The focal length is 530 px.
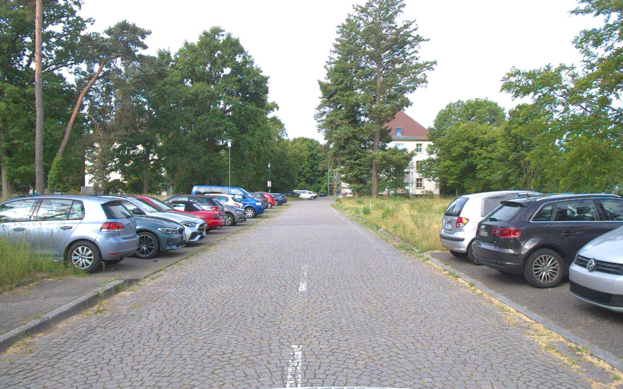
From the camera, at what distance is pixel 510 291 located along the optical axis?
853 cm

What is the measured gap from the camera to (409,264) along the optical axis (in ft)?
37.9

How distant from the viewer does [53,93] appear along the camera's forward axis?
62132 mm

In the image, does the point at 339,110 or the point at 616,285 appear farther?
the point at 339,110

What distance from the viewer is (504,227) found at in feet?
28.9

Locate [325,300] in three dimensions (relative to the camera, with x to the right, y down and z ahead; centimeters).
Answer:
(19, 143, 757)

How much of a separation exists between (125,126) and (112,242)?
5262 cm

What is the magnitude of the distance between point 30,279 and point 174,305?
287 centimetres

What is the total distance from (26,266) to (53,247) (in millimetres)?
920

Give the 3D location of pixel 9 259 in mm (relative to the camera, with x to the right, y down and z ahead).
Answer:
(-5025, 1025, 8902)

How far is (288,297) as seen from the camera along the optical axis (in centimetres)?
788

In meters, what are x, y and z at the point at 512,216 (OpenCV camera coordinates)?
(3.37, 0.34, 8.86)

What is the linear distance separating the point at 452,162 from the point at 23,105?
56.2 meters

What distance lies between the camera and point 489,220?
30.7ft

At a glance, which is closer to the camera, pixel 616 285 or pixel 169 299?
pixel 616 285

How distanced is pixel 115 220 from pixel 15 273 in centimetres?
243

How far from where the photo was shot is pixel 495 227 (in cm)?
902

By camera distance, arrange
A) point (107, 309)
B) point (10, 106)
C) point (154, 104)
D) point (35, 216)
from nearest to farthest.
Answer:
1. point (107, 309)
2. point (35, 216)
3. point (10, 106)
4. point (154, 104)

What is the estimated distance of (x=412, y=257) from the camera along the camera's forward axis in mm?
12912

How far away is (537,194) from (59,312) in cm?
780

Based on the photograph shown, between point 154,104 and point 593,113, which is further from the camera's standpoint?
point 154,104

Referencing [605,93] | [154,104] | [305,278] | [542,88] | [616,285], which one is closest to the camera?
[616,285]

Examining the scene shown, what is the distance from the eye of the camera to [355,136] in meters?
76.2
